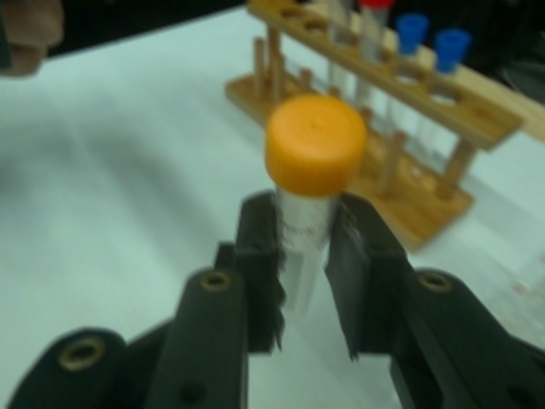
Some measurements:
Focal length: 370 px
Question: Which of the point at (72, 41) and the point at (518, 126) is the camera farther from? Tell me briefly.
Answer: The point at (72, 41) is further away.

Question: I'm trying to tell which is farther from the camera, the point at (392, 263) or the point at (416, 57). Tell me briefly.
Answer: The point at (416, 57), by depth.

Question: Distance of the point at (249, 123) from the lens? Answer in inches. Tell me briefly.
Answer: About 13.8 inches from the camera.

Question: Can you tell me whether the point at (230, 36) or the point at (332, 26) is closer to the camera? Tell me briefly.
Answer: It's the point at (332, 26).

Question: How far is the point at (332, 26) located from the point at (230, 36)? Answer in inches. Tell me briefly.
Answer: It's about 9.2 inches.

